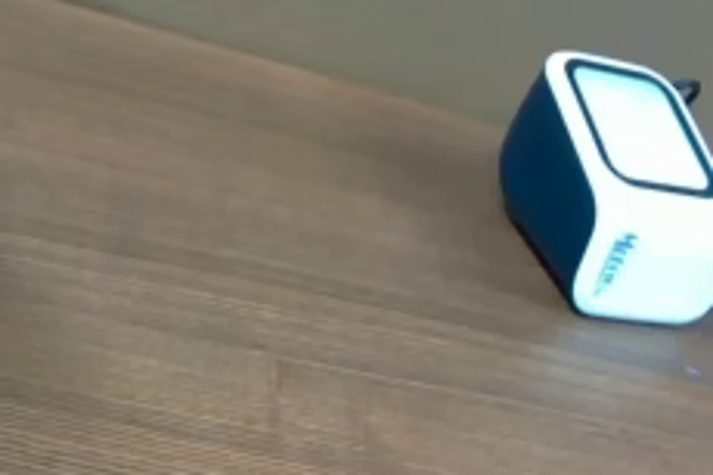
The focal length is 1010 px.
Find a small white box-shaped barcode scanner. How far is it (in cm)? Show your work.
Pixel: (618, 200)
Endpoints: (546, 64), (682, 322)
Apparent size = √((682 - 546)² + (322 - 64)²) = 292 px
Real size ≈ 14.3 cm
Distance = focal length · real size / apparent size = 1010 · 14.3 / 292 = 49.5 cm
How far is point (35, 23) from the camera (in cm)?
57.4
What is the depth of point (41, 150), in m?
0.462
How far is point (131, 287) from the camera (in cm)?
39.9
